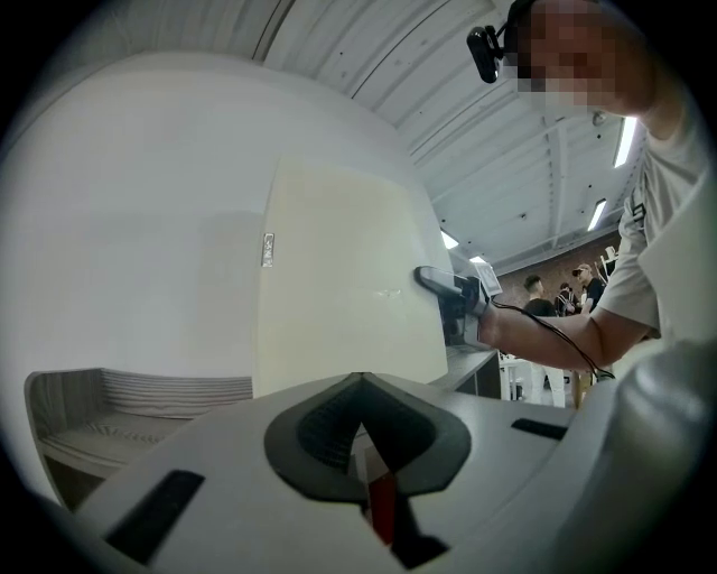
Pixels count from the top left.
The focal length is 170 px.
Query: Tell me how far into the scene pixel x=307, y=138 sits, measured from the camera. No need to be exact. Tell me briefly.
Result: It's 422 millimetres away.
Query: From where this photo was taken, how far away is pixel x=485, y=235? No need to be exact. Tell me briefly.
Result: Close to 2938 millimetres.
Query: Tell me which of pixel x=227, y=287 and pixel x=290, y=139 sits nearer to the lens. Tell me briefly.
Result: pixel x=227, y=287
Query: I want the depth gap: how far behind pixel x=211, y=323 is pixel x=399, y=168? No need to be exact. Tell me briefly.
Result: The gap is 557 millimetres.
